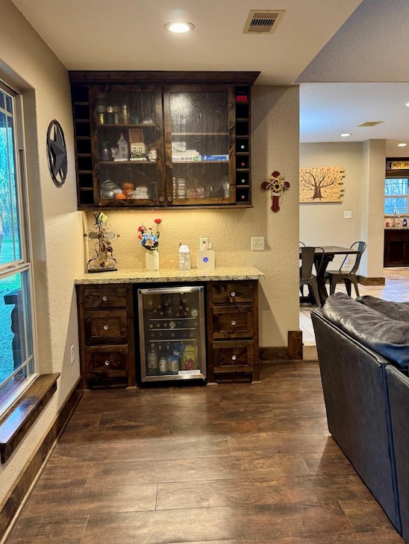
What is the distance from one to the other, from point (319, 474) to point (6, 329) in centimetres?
182

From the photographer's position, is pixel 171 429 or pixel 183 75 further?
pixel 183 75

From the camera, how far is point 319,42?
2508mm

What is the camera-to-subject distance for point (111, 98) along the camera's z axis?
3.10 m

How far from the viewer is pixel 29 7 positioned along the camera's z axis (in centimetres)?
202

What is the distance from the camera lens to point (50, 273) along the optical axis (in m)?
2.50

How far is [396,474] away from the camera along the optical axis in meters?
1.59

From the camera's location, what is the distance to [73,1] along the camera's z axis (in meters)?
1.98

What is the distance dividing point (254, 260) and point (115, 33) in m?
2.11

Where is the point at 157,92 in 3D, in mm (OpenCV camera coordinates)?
(-372, -1434, 3098)

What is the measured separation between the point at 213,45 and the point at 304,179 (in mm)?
4667

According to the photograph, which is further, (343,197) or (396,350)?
(343,197)

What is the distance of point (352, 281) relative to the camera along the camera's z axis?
17.2ft

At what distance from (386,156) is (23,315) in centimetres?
854

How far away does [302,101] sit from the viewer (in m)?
4.36

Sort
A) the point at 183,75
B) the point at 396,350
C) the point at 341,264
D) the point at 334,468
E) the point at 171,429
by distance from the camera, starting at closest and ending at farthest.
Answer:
1. the point at 396,350
2. the point at 334,468
3. the point at 171,429
4. the point at 183,75
5. the point at 341,264

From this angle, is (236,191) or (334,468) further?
(236,191)

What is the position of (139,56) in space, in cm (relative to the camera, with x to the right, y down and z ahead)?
(-45, -151, 270)

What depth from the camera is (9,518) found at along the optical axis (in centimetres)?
177

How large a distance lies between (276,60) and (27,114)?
5.80 ft

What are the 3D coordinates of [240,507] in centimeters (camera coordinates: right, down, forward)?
(17, 109, 186)

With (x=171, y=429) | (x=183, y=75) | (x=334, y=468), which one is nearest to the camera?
(x=334, y=468)

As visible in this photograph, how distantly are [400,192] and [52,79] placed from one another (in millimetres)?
8513
